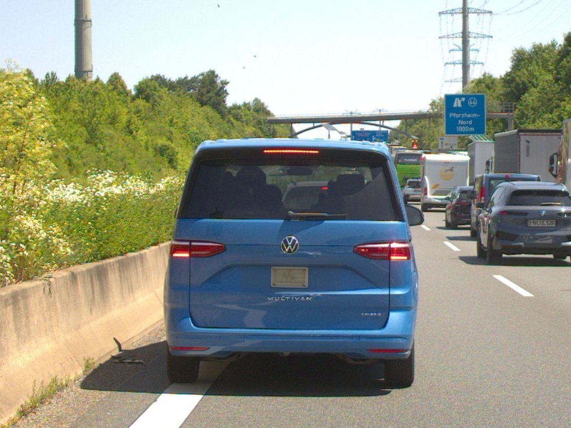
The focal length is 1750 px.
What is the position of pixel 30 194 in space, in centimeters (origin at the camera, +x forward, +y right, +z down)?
(1377, -199, -15)

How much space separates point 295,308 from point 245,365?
918mm

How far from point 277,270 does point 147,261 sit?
5993 mm

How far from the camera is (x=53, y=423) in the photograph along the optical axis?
36.6 feet

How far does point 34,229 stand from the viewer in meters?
13.2

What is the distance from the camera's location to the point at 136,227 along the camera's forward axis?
694 inches

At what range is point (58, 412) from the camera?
1171cm

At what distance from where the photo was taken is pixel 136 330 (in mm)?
16535

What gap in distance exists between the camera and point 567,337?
18214 mm

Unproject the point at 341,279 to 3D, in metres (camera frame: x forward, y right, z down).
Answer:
(12.43, 0.40, 0.47)

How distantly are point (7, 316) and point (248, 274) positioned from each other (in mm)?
1916

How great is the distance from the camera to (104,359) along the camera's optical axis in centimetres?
1422

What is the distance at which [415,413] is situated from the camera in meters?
11.9

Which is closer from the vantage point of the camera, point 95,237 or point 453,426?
point 453,426

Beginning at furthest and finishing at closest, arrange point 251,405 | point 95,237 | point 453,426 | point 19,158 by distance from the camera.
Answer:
point 95,237
point 19,158
point 251,405
point 453,426

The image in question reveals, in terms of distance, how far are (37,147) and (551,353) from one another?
5.46 meters

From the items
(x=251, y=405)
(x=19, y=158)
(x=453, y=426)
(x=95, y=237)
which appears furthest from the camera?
(x=95, y=237)

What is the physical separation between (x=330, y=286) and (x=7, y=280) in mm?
2576

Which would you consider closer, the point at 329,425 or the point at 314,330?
the point at 329,425

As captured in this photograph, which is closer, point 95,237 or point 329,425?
point 329,425

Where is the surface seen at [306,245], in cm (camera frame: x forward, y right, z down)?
(1256, 15, 22)

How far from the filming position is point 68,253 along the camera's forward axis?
44.7ft

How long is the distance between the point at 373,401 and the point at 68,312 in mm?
2585
